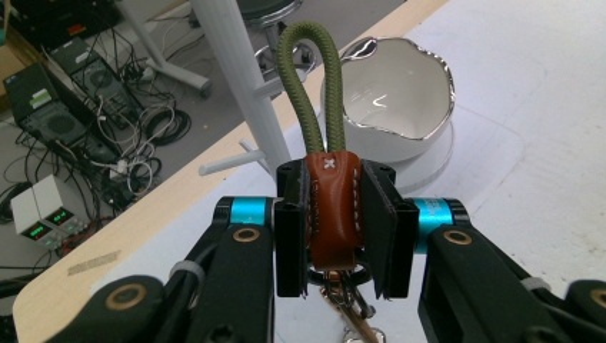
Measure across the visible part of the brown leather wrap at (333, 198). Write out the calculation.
Real span ~ 3.5 cm
Edge pixels: (332, 154), (336, 269)
Apparent span = sqrt((336 - 332)**2 + (269 - 154)**2) = 115 px
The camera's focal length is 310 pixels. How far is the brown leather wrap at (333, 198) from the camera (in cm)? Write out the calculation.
Distance from the camera = focal length * real span / apparent span = 310 * 3.5 / 115 = 9.4 cm
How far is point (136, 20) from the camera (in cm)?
147.3
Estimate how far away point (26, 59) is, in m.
1.797
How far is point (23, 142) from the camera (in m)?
1.656
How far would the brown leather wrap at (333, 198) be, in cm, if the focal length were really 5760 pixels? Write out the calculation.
Distance from the camera = focal length * real span / apparent span = 5760 * 3.5 / 115 = 175.3 cm
